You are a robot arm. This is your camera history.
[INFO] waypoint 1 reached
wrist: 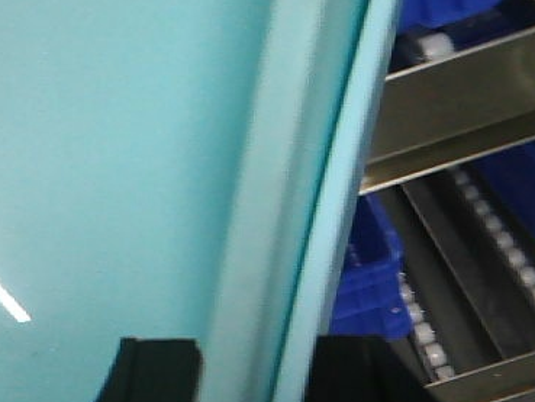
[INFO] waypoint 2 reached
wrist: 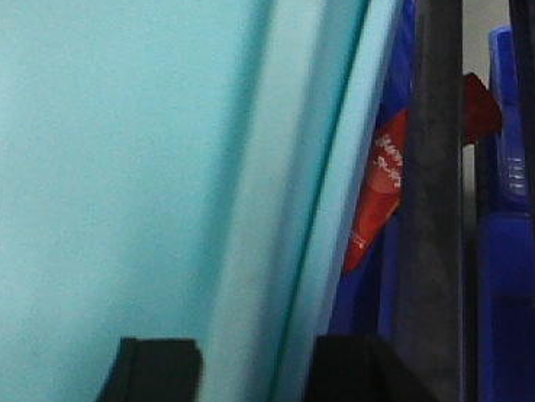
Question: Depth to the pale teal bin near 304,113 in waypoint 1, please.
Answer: 11.2 centimetres

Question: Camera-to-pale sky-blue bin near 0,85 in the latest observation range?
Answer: 19.4 centimetres

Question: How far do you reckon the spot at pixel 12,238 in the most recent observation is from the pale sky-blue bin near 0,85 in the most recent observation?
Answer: 4.2 centimetres

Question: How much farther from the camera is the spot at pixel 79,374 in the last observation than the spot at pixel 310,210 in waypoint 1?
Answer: 6.8 centimetres

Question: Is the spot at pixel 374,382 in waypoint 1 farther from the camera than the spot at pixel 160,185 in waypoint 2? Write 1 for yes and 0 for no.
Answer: 0

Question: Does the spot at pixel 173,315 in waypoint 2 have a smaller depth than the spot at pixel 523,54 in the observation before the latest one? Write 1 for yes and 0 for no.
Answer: 1

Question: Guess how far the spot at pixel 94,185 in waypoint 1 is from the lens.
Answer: 18.1 centimetres

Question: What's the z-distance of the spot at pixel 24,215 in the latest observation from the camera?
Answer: 19.1 centimetres

